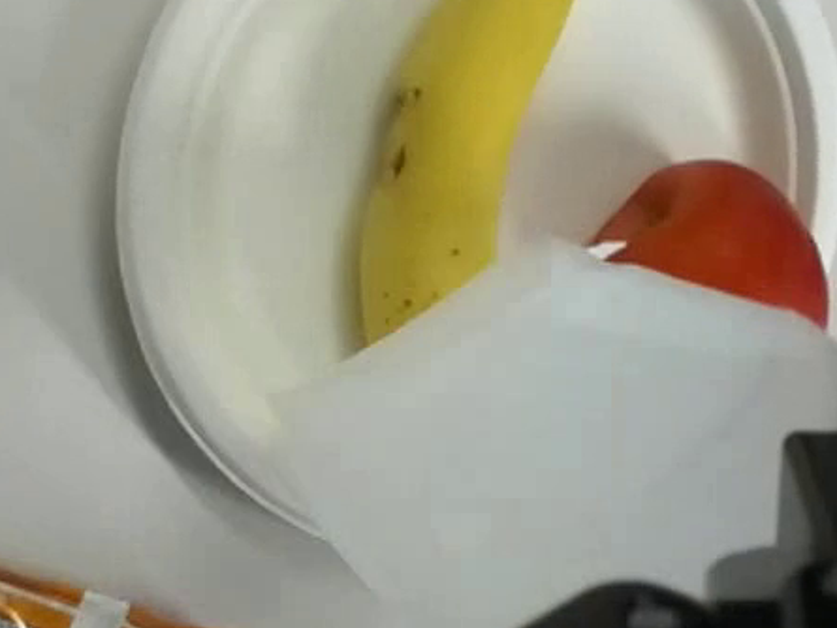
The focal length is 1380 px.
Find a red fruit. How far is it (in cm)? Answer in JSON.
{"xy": [723, 234], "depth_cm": 38.4}
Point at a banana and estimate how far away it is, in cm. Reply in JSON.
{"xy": [467, 119], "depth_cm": 37.5}
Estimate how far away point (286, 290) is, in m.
0.40
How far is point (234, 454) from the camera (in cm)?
39.5
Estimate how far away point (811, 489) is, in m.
0.15
